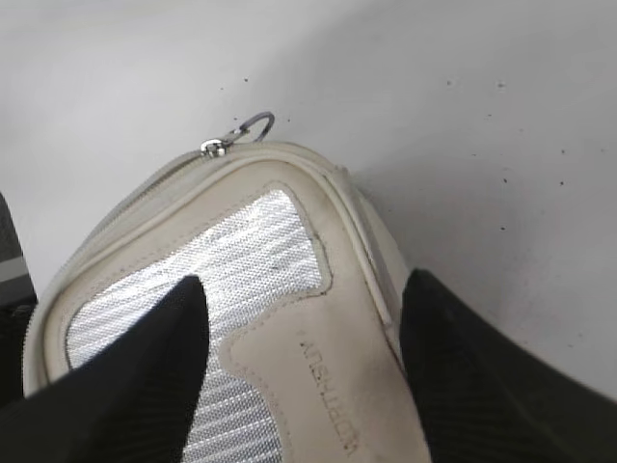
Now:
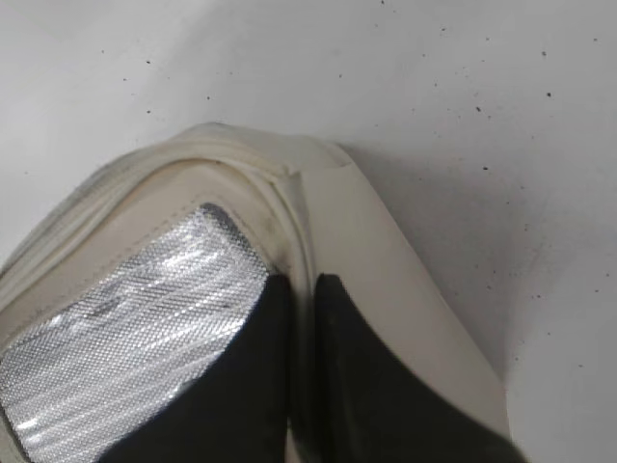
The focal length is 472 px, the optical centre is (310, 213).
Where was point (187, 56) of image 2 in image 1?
[300, 80]
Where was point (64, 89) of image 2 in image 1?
[184, 77]
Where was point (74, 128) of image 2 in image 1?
[182, 111]
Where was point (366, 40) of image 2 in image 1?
[454, 108]
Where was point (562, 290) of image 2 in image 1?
[566, 349]
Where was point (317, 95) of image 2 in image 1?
[401, 140]
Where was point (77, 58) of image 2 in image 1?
[204, 56]
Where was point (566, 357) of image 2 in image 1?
hidden
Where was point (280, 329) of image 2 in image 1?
on the gripper
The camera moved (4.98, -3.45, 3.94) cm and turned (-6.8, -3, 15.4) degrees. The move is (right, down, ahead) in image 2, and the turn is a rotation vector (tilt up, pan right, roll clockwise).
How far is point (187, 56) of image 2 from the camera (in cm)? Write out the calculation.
Match in image 1: (300, 80)
Lens distortion: small
Corrected for the turn = (300, 80) rotated by (6.8, 3, -15.4) degrees = (281, 23)
Parallax in x = 281 - 187 = 94 px
Pixels from centre = 281 - 310 = -29 px
Depth = (focal length × move right - pixels from centre × move ahead) / parallax = (472 × 4.98 - (-29) × 3.94) / 94 = (2350.56 - (-114.26)) / 94 = 2464.82 / 94 = 26.2 cm
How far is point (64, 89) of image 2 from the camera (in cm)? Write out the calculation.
Match in image 1: (184, 77)
Lens distortion: small
Corrected for the turn = (184, 77) rotated by (6.8, 3, -15.4) degrees = (166, 54)
Parallax in x = 166 - 64 = 102 px
Pixels from centre = 166 - 310 = -144 px
Depth = (focal length × move right - pixels from centre × move ahead) / parallax = (472 × 4.98 - (-144) × 3.94) / 102 = (2350.56 - (-567.36)) / 102 = 2917.92 / 102 = 28.6 cm
